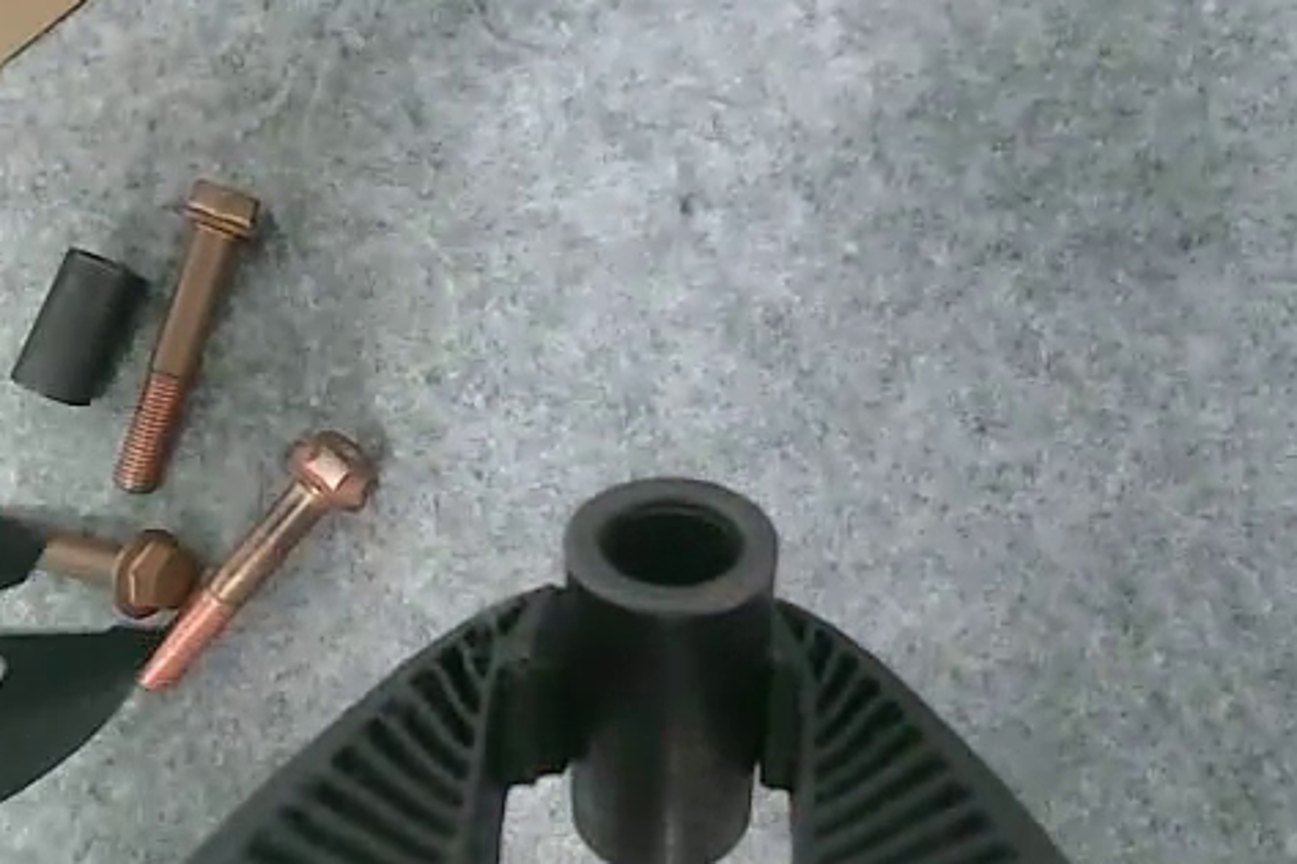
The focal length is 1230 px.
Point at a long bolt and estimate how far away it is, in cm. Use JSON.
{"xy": [146, 571], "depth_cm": 27.8}
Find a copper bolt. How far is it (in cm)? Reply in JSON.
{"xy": [226, 215], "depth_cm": 28.3}
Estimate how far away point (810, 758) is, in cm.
10.7
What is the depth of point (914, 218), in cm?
26.9
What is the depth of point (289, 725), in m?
0.285
